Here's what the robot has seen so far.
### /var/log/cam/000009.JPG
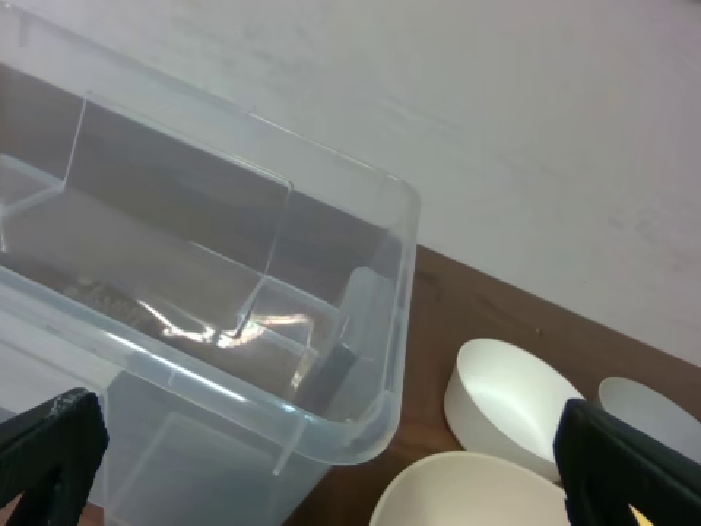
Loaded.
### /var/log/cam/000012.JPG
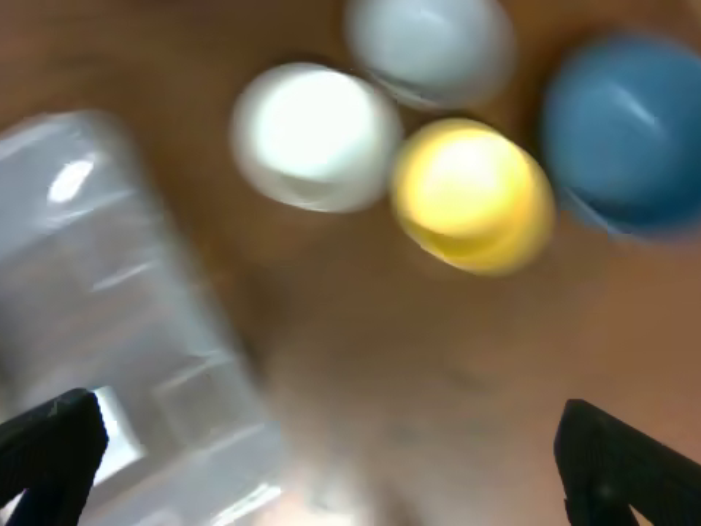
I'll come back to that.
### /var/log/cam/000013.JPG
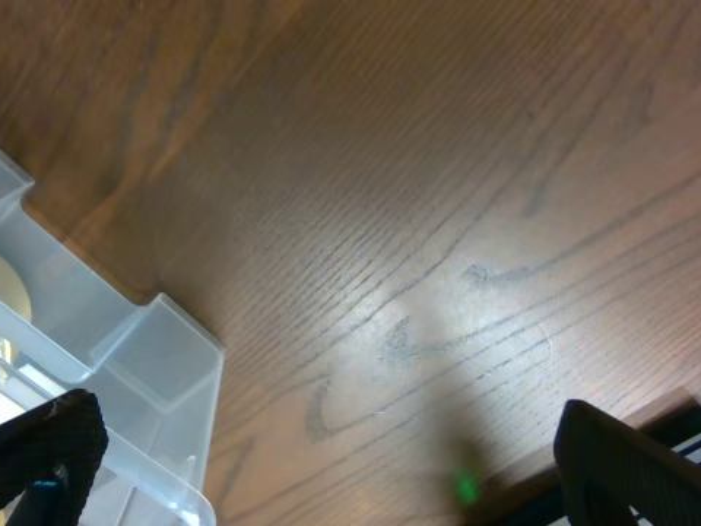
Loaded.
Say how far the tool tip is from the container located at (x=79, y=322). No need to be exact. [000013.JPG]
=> 290 millimeters away.
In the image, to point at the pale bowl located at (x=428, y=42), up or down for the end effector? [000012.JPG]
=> Up from the camera's view.
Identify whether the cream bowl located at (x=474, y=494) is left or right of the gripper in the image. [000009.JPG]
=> Hmm, right.
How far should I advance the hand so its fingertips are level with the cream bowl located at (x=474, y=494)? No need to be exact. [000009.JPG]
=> 111 millimeters from the fingertips.
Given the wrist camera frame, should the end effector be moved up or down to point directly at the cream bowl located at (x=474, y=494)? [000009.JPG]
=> Looks like down.
